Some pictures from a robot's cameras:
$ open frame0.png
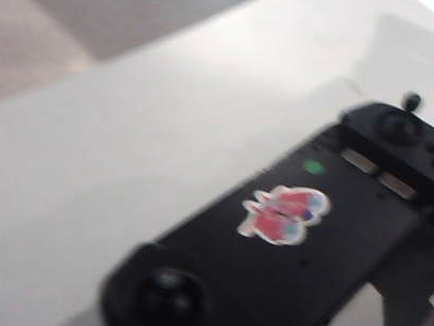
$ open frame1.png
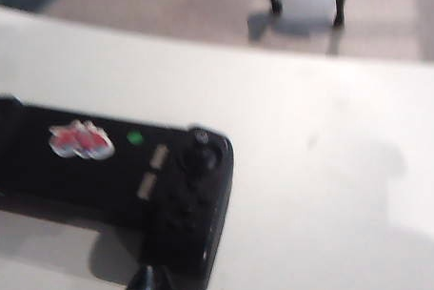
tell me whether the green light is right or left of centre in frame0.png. Right.
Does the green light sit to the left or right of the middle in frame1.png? Left.
